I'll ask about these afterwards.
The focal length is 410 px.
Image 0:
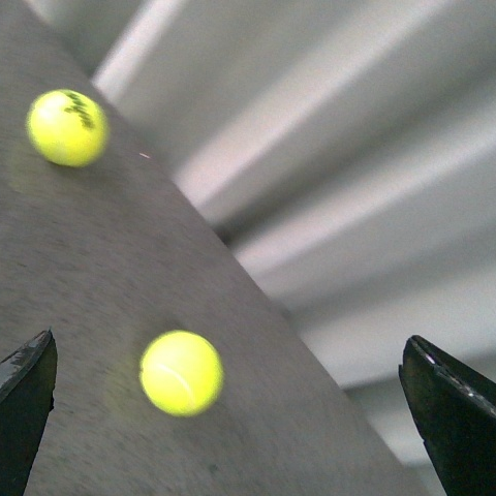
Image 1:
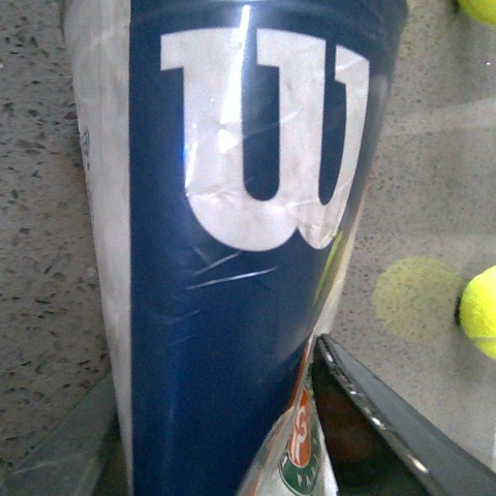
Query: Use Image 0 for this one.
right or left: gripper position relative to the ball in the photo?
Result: right
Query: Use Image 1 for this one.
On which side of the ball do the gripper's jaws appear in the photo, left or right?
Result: left
